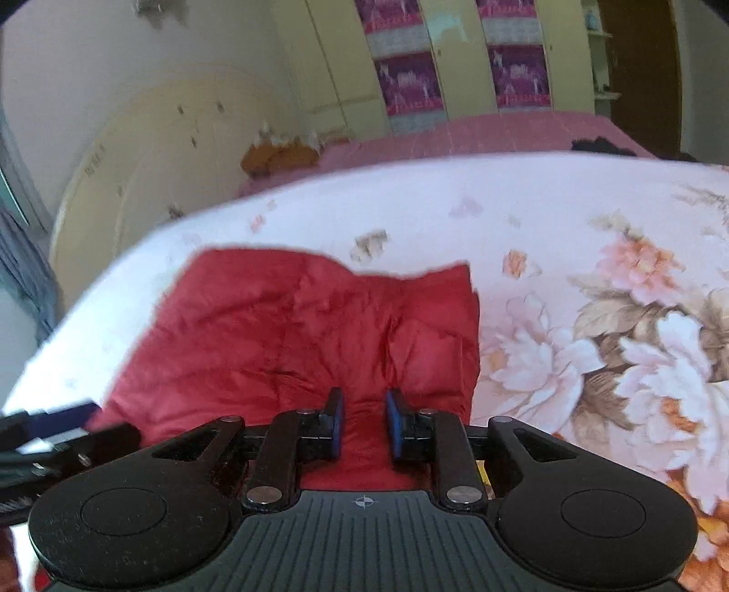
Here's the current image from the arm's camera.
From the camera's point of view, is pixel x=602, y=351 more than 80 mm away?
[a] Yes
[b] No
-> [a]
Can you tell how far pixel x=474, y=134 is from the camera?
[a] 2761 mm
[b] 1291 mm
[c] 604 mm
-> [b]
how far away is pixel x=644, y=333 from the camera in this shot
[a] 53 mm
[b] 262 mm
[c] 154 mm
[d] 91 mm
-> [c]
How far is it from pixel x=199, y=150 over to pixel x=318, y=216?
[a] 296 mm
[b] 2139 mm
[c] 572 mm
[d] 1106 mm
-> [d]
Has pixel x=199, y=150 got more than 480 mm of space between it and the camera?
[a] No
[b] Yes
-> [b]
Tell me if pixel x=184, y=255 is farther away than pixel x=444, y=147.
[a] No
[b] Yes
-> [a]
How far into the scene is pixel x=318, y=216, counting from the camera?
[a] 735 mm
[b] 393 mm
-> [b]
